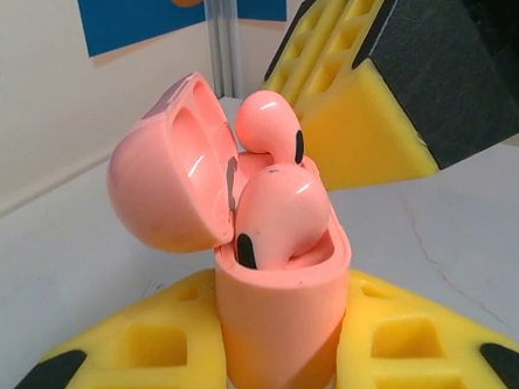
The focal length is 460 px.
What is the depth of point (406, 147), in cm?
11.2
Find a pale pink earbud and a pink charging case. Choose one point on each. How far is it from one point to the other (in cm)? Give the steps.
Pale pink earbud: pixel (283, 213), depth: about 6.8 cm
Pink charging case: pixel (179, 172), depth: about 6.0 cm
Offset in the image plane: about 1.5 cm
Depth offset = 6.8 - 6.0 = 0.8 cm
Total distance = sqrt(offset in the image plane^2 + depth offset^2) = sqrt(1.5^2 + 0.8^2) = 1.7 cm
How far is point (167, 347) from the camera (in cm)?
6.9
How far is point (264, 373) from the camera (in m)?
0.067
